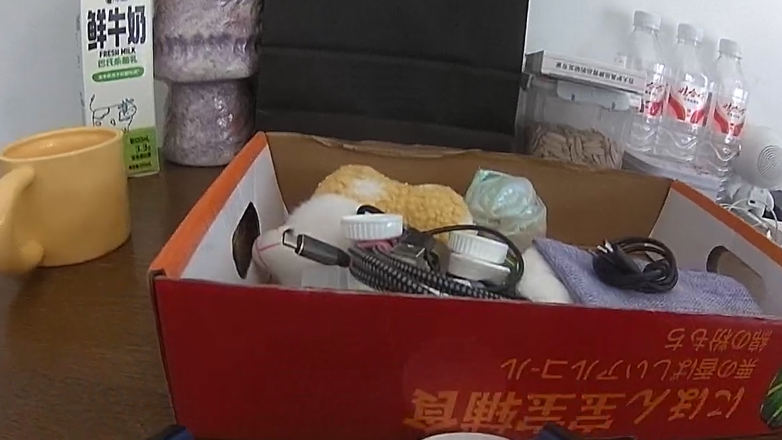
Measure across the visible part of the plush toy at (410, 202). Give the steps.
Actual size ~ 9.3 cm
Edge pixels: (322, 180), (471, 218)
Apparent size = sqrt((471 - 322)**2 + (218 - 180)**2) = 154 px
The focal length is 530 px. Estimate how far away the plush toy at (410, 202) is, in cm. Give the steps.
Depth = focal length * actual size / apparent size = 530 * 9.3 / 154 = 32.0 cm
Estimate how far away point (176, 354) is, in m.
0.173
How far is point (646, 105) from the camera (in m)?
0.515
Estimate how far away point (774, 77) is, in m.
0.514
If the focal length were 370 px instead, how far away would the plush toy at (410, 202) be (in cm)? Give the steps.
Depth = focal length * actual size / apparent size = 370 * 9.3 / 154 = 22.3 cm
